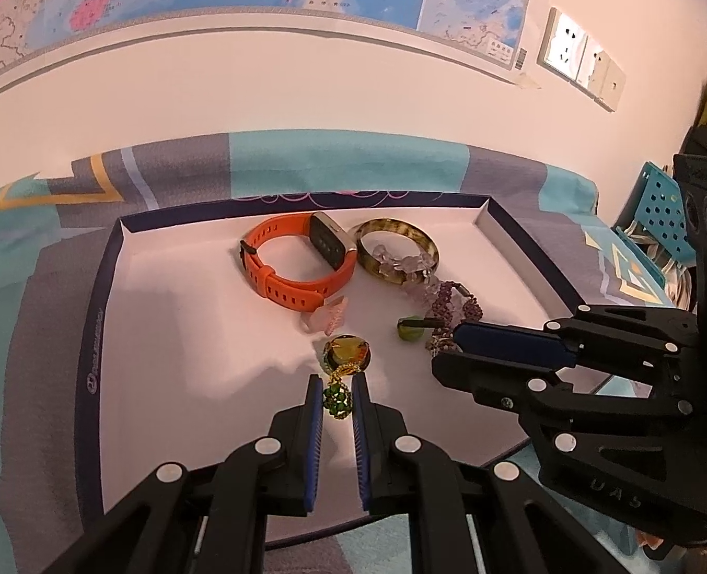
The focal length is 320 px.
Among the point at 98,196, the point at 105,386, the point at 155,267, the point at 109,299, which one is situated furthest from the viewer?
the point at 98,196

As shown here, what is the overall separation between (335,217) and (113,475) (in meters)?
0.203

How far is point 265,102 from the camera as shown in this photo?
232 mm

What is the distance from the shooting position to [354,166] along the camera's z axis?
0.936 ft

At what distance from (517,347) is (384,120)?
24.9 centimetres

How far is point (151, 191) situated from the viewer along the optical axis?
0.736ft

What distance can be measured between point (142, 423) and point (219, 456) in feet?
0.131

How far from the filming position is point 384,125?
0.947 feet

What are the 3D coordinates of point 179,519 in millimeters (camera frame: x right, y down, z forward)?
(-39, 52, 50)

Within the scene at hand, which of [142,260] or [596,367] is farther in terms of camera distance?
[142,260]

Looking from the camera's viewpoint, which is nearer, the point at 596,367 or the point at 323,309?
the point at 596,367

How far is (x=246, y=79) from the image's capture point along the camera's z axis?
0.211 m

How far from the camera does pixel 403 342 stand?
6.86 inches

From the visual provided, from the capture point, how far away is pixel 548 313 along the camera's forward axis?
220 millimetres

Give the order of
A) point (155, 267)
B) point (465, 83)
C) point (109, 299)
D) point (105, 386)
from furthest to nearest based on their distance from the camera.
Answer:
point (465, 83) > point (155, 267) > point (109, 299) > point (105, 386)

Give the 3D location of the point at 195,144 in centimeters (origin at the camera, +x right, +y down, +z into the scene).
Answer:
(-12.7, -11.9, 22.1)

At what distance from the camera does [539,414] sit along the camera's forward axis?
89 millimetres

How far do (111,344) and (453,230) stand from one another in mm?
262

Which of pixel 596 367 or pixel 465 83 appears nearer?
pixel 596 367

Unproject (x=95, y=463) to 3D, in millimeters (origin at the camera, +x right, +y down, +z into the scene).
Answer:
(-96, 66, 78)

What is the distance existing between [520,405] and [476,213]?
0.216 metres

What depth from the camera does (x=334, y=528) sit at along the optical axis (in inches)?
3.23

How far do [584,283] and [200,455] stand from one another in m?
0.347
